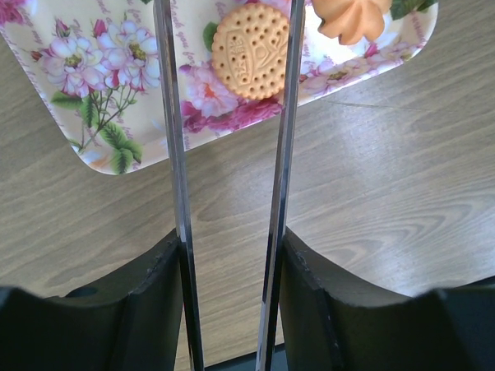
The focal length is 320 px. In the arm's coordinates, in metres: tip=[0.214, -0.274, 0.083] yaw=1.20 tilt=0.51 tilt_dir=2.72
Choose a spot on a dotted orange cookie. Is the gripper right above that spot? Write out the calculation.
Dotted orange cookie: pixel (249, 47)
Where the gripper would land: (228, 180)
Error right in the picture ≈ 0.012 m
Error up in the picture ≈ 0.081 m
Picture right, in the arm's axes = (cos(yaw), sin(yaw)) = (cos(1.20), sin(1.20)) = (0.362, 0.932)
Picture up, in the arm's axes = (-sin(yaw), cos(yaw)) = (-0.932, 0.362)
Move = error right × picture right + error up × picture up = 0.012 × (0.362, 0.932) + 0.081 × (-0.932, 0.362) = (-0.071, 0.041) m
Target = tip + move = (0.214, -0.274) + (-0.071, 0.041) = (0.143, -0.233) m
Length of the move = √((-0.071)² + 0.041²) = 0.082 m
Lined up (within 0.02 m)? 0.082 ≥ 0.02, so no
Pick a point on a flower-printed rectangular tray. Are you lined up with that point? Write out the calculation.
Flower-printed rectangular tray: pixel (85, 48)
Where the gripper would land: (228, 180)
Error right in the picture ≈ -0.079 m
Error up in the picture ≈ 0.082 m
Picture right, in the arm's axes = (cos(yaw), sin(yaw)) = (cos(1.20), sin(1.20)) = (0.362, 0.932)
Picture up, in the arm's axes = (-sin(yaw), cos(yaw)) = (-0.932, 0.362)
Move = error right × picture right + error up × picture up = -0.079 × (0.362, 0.932) + 0.082 × (-0.932, 0.362) = (-0.105, -0.044) m
Target = tip + move = (0.214, -0.274) + (-0.105, -0.044) = (0.109, -0.318) m
Length of the move = √((-0.105)² + (-0.044)²) = 0.114 m
Lined up (within 0.02 m)? 0.114 ≥ 0.02, so no
